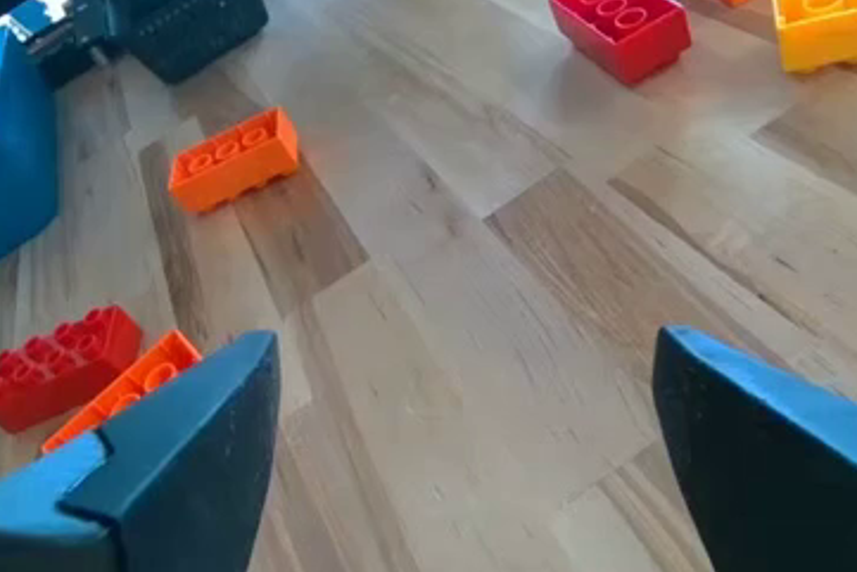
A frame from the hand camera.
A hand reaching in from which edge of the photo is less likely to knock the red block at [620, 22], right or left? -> Left.
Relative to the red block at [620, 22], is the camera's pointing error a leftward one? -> Yes.
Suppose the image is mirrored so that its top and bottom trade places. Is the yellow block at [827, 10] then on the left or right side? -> Right.
